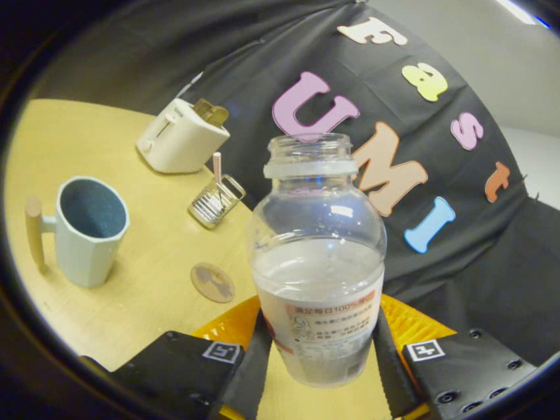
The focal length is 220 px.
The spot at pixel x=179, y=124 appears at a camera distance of 15.6 inches.
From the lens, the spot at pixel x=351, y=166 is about 3.5 inches away.
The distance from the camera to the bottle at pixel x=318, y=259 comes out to 3.3 inches.
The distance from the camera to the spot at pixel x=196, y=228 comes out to 16.6 inches.
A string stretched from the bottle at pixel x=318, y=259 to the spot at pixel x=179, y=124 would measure 17.9 inches.
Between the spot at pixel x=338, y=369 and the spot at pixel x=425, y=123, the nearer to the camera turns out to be the spot at pixel x=338, y=369.
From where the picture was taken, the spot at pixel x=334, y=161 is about 3.3 inches away.
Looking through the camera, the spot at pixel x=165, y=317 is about 7.9 inches away.
